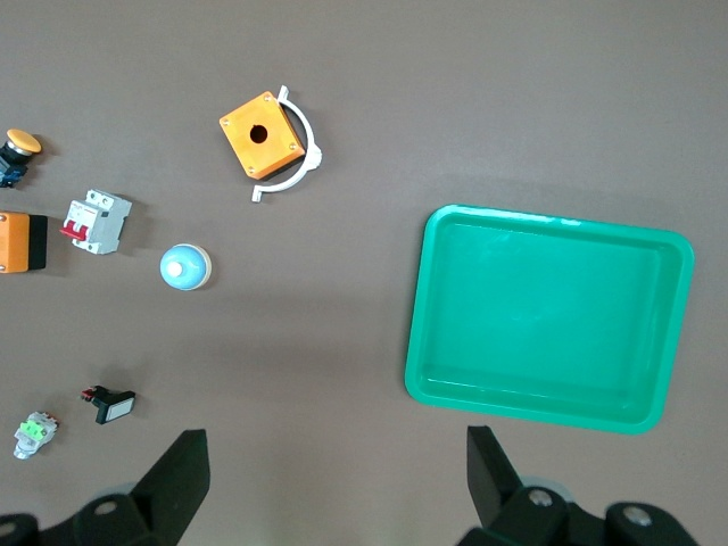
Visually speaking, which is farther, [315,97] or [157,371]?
[157,371]

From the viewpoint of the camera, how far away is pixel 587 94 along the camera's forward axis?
551 mm

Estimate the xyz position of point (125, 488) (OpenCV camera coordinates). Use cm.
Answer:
(-36.1, 32.0, 65.2)

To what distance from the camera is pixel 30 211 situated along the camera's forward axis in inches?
24.35

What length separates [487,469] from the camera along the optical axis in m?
0.122

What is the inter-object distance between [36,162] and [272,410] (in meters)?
0.480

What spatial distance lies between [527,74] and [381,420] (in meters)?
0.497

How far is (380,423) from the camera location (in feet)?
2.023

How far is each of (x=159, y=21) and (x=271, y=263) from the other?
0.352 m

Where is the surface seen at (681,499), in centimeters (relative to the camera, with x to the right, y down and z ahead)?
(43.1, 30.8, 59.7)

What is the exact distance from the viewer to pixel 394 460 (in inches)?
24.46

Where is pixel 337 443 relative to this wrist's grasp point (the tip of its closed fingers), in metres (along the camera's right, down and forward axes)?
(-0.031, 0.179, 0.460)

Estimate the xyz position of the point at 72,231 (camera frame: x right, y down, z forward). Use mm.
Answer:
(-368, -54, 545)

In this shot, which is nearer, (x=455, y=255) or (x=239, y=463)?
(x=455, y=255)

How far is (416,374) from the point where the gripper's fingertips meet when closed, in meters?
0.424

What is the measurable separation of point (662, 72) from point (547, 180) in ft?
0.618

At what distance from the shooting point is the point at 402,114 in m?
0.570

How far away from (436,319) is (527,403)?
0.163 metres

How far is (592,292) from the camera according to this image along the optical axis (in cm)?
57.6

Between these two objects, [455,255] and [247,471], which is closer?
[455,255]

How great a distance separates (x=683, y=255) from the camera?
1.760ft

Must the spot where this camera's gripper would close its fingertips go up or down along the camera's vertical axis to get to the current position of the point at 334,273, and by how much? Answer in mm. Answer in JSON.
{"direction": "up", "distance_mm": 61}

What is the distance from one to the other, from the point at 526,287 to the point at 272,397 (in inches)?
15.01

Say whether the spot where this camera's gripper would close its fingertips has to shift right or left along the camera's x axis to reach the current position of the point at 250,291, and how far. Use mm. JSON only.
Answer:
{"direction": "left", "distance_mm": 149}

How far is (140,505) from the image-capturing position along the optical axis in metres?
0.111
